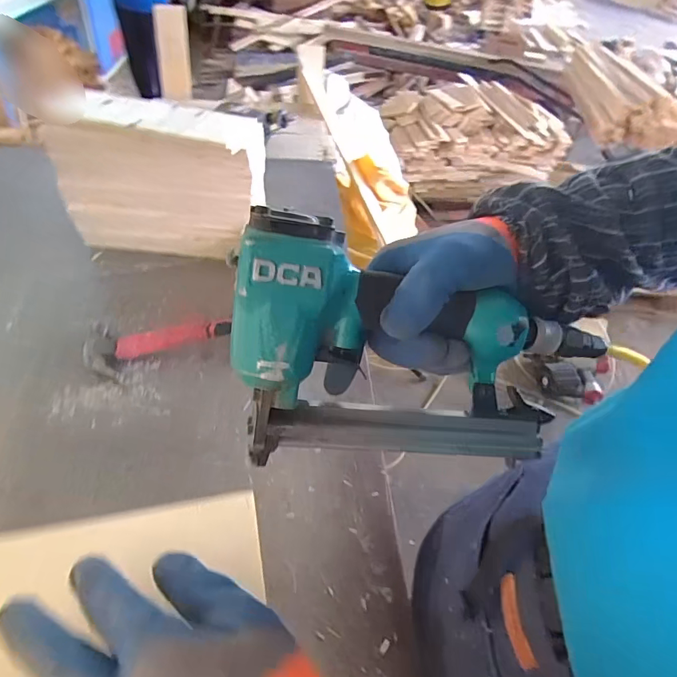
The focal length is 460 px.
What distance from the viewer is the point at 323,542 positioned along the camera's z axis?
0.536 meters

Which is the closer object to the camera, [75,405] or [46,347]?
[75,405]

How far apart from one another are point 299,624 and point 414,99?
2756 mm

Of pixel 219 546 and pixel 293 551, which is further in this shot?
pixel 293 551

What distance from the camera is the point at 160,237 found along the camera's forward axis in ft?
2.915

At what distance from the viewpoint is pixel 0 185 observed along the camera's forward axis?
3.925ft

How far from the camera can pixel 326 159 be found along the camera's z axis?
1.313 meters

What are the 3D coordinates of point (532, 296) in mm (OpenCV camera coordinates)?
(137, -30, 322)

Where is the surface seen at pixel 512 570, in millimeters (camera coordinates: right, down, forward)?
(136, 182, 359)

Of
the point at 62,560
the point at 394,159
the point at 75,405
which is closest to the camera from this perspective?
the point at 62,560

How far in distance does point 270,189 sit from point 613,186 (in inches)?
37.25

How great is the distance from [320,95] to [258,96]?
0.323 metres

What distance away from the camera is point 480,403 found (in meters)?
0.334

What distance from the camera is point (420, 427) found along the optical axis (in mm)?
322

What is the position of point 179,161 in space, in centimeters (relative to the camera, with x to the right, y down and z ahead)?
(-27.2, -30.3, 78.5)

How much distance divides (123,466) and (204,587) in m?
0.367

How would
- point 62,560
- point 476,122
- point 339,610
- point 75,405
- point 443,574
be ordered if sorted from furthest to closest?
1. point 476,122
2. point 75,405
3. point 443,574
4. point 339,610
5. point 62,560

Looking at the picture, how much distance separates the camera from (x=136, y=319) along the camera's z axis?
0.772 metres

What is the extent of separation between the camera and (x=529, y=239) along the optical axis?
0.300 metres

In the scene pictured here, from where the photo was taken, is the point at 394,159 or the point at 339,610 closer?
the point at 339,610

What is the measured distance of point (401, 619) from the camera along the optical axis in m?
0.490

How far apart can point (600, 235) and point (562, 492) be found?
0.185 meters

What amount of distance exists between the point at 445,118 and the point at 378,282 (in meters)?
2.617
